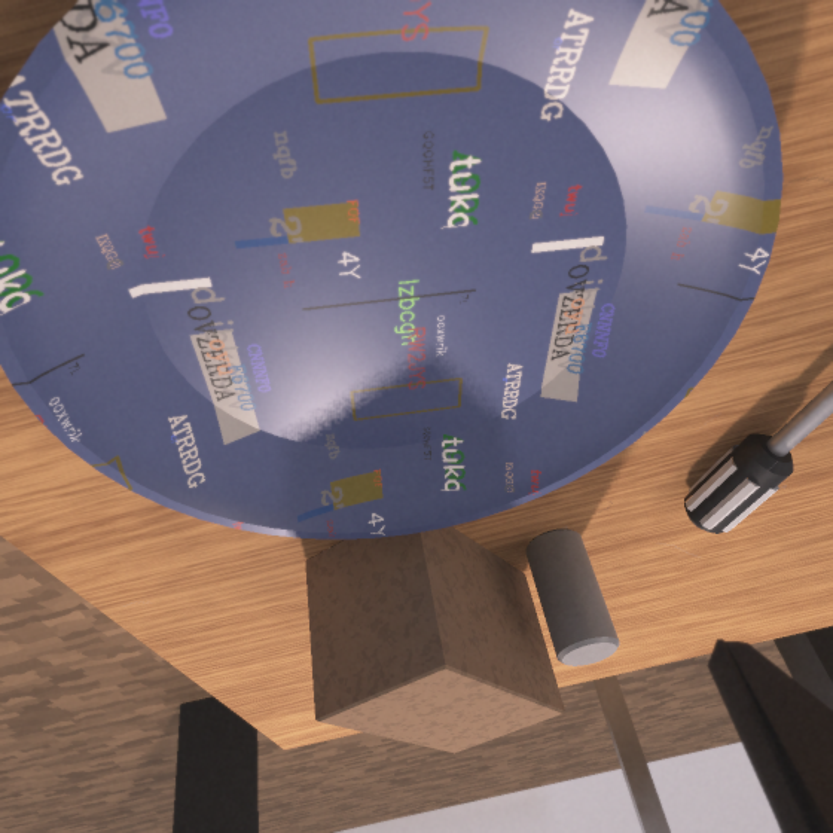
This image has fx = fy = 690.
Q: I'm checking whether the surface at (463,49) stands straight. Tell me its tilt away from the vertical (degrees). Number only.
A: 65
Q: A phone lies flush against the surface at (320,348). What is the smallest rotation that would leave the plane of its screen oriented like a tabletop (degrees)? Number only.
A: 0
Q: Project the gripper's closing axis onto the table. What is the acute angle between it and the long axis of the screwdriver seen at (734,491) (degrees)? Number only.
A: 72
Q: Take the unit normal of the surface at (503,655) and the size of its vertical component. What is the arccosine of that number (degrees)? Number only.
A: 90
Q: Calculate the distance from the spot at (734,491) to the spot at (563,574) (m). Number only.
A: 0.065
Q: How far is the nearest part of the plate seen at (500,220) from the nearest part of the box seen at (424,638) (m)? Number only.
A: 0.009
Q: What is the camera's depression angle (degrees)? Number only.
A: 40
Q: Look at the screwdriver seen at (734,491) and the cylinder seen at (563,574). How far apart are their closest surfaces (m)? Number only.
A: 0.039
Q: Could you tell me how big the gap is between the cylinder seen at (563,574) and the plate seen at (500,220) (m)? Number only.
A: 0.054
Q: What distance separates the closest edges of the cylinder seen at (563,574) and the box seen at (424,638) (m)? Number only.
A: 0.008
